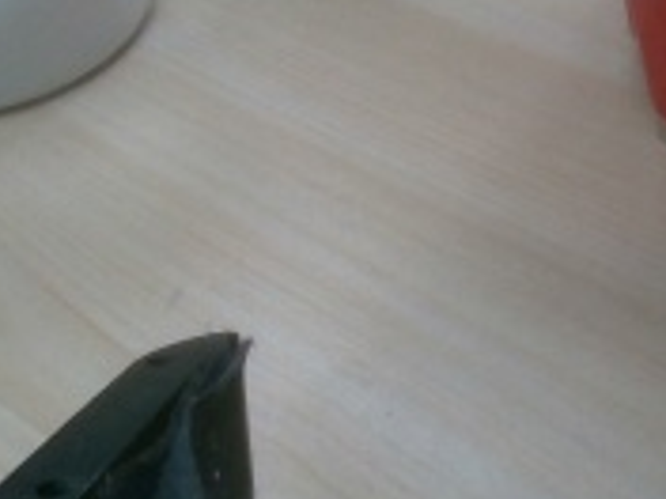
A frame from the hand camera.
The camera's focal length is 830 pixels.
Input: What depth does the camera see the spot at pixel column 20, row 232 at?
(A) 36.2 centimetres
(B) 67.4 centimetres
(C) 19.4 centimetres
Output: (C) 19.4 centimetres
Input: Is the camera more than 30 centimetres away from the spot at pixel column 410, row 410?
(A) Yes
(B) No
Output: (B) No
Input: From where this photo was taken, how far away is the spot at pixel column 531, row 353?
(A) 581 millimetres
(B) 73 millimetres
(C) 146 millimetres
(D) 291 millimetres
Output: (C) 146 millimetres
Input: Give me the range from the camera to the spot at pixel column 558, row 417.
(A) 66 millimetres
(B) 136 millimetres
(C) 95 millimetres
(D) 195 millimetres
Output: (B) 136 millimetres
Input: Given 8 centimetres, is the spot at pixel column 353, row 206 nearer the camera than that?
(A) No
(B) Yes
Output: (A) No
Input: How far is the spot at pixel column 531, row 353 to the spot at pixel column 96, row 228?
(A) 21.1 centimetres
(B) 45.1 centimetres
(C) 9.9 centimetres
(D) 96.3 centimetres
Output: (C) 9.9 centimetres
